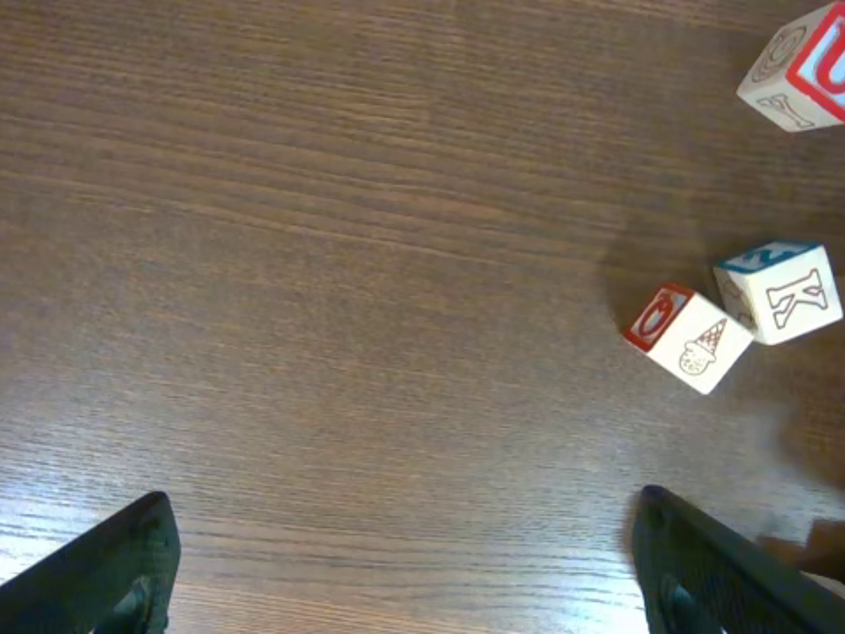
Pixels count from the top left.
Is it a move to the right to line the TCP up with the block @ (828, 58)? Answer in JSON.
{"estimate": true}
how far in front of the tool tip is the block @ (828, 58), along the approach
(Unit: inches) Answer in JSON.
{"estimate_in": 5.8}
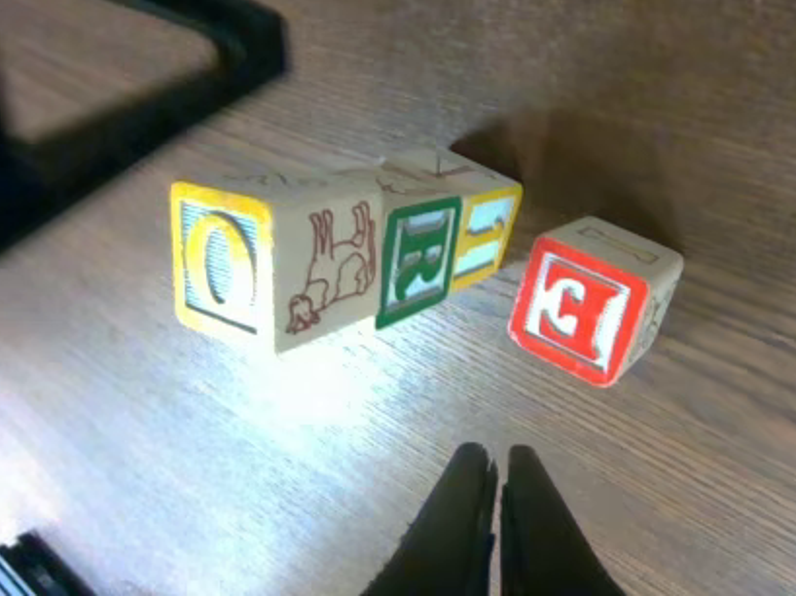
Is it a move to the right to line the TCP up with the block @ (604, 273)? Answer in JSON.
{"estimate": true}
how far in front of the tool tip is the block @ (604, 273), along the approach
(Unit: inches) Answer in JSON.
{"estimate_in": 2.3}
